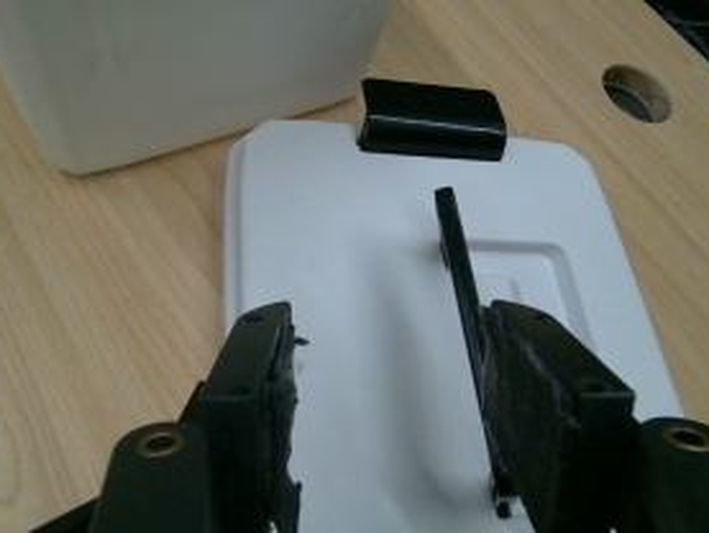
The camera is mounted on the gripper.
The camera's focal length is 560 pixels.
Prompt: To get to the handle in this view, which way must the bin seen at <175, 62> slide, left or right? Return JSON.
Response: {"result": "right"}

Prompt: Does the black latch clip have a width smaller than 14 mm? Return JSON.
Response: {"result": false}

Prompt: Down or up in the picture: which way must the handle go to end up at the black latch clip? Return JSON.
Response: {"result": "up"}

